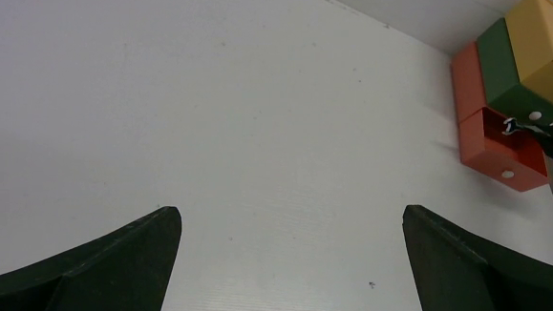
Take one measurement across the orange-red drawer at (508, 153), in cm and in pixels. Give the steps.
Physical span: about 18.8 cm
Edges: (459, 126), (547, 174)
Apparent span = sqrt((547 - 459)^2 + (174 - 126)^2) = 100 px
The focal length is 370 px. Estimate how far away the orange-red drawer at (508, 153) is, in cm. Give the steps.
Distance = focal length * physical span / apparent span = 370 * 18.8 / 100 = 69.6 cm
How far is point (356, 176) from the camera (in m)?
0.57
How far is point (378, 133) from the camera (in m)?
0.64
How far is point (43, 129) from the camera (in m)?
0.40
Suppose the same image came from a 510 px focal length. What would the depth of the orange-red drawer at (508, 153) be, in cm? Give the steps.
Distance = focal length * physical span / apparent span = 510 * 18.8 / 100 = 95.9 cm
